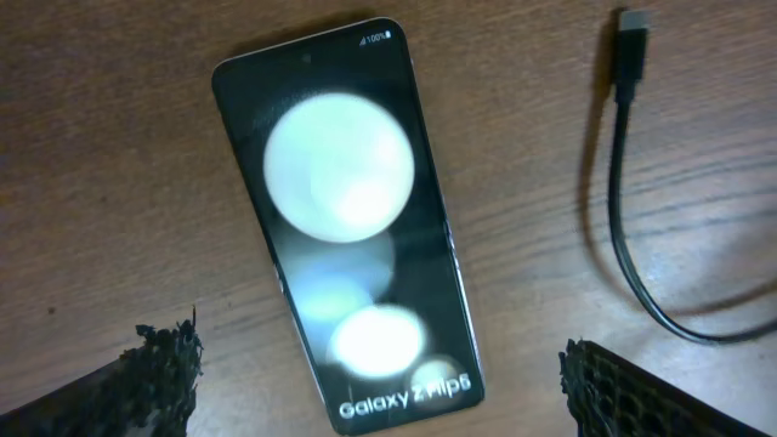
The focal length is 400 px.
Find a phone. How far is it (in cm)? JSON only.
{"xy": [346, 231], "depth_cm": 15.4}
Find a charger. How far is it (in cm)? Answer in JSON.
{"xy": [618, 228], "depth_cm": 15.5}
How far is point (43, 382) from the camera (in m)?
0.17
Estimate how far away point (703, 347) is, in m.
0.18
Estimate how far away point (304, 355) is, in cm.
17.4
